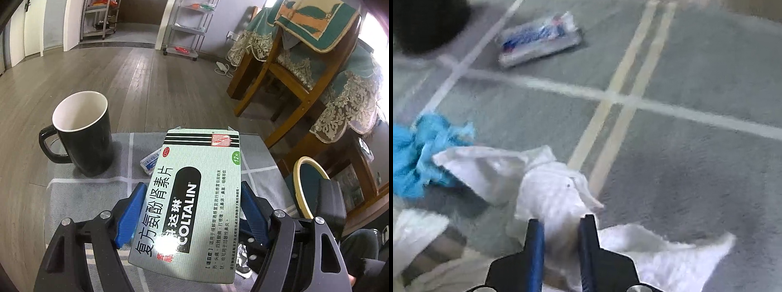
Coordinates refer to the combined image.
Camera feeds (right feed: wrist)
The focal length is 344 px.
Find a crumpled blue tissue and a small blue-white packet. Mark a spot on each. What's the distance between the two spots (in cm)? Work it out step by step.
Crumpled blue tissue: pixel (401, 156), depth ≈ 17.1 cm
Small blue-white packet: pixel (539, 38), depth ≈ 23.2 cm
Gap in the image plane ≈ 10.7 cm
Depth gap = 23.2 - 17.1 = 6.1 cm
Distance = √(gap in the image plane² + depth gap²) = √(10.7² + 6.1²) = 12.3 cm
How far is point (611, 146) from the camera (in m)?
0.19
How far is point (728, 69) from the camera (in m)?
0.20
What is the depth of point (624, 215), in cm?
16.2
